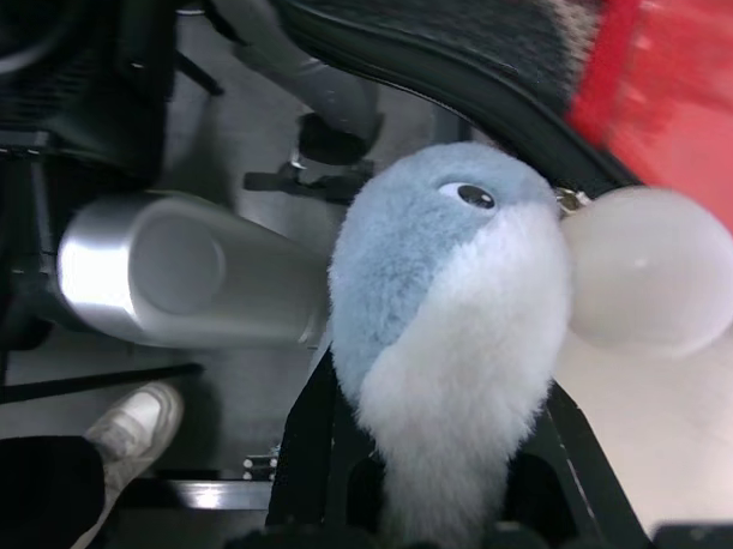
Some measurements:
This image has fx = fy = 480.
Give me the depth of the point at (505, 191). Answer in inches. Roughly is fine. Just the number. 3
Which one is more distant from the lens: the point at (671, 317) or the point at (16, 283)? point at (16, 283)
Which is closer to where the photo was taken from, the point at (403, 416) or the point at (152, 216)? point at (403, 416)
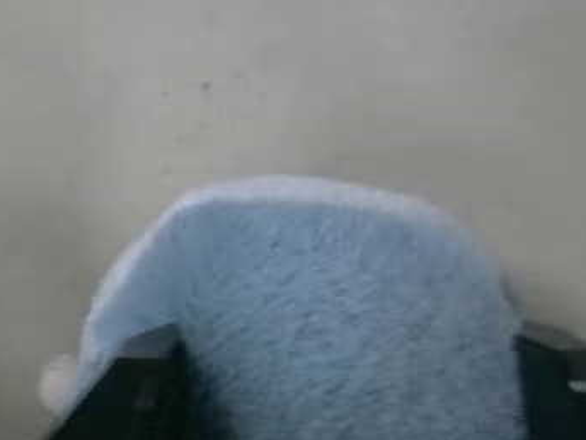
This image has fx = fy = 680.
Give me the depth of the point at (431, 386). Answer in inches. Roughly is fine. Just the number. 3
Which one is more distant from the lens: the point at (181, 98) or the point at (273, 331)? point at (181, 98)
Which is closer to where the photo was taken from, the point at (430, 220) or the point at (97, 231)? point at (430, 220)
